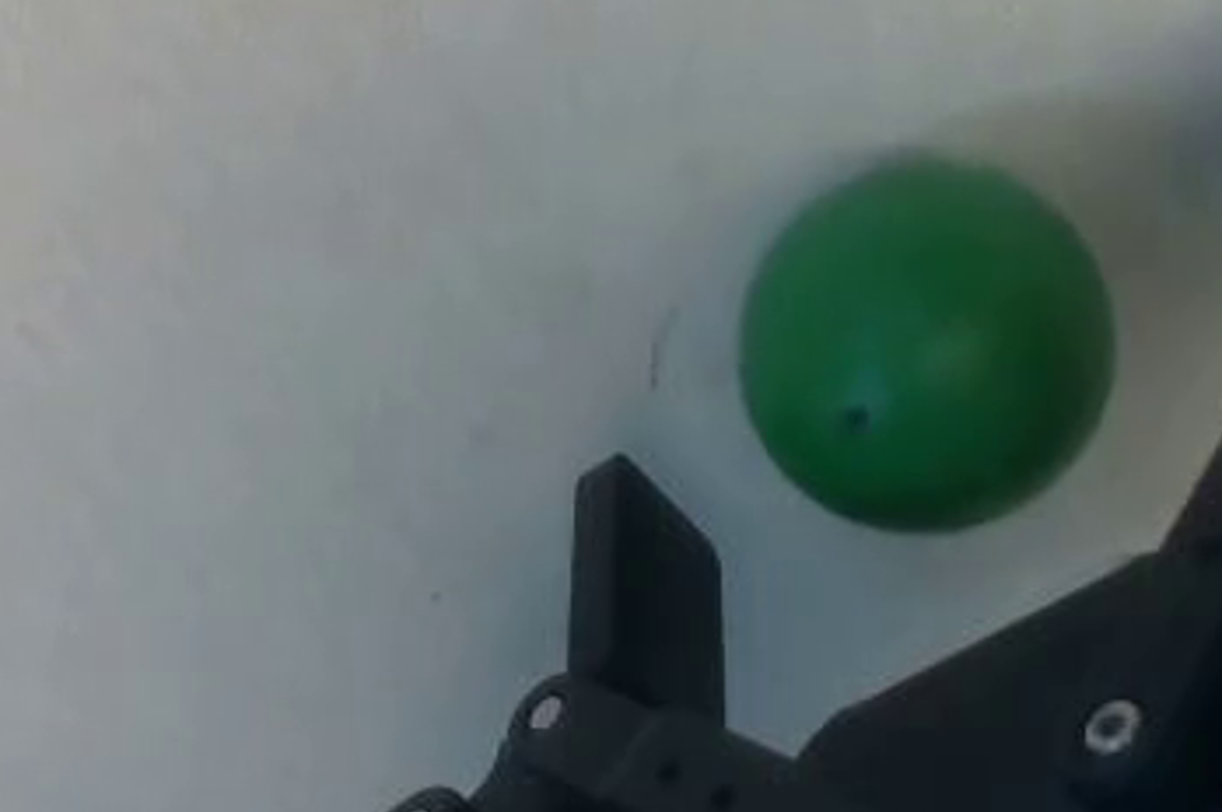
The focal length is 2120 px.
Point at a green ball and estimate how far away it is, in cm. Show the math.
Pixel: (926, 316)
Edges: (744, 343), (1111, 343)
Apparent size = 1111 - 744 = 367 px
Actual size ≈ 4.2 cm
Depth = focal length · actual size / apparent size = 2120 · 4.2 / 367 = 24.3 cm
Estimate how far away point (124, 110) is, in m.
0.258
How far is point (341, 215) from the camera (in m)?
0.267
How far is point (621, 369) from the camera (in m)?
0.281
